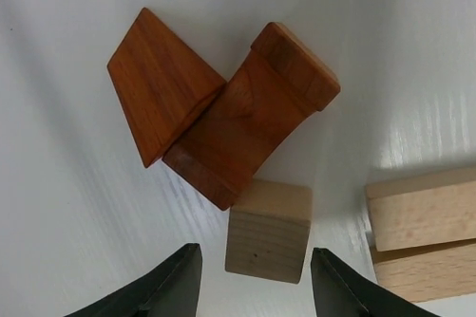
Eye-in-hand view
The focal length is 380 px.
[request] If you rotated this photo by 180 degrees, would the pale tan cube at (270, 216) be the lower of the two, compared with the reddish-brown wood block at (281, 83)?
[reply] no
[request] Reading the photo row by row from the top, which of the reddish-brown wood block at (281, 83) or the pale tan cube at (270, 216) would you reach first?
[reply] the reddish-brown wood block
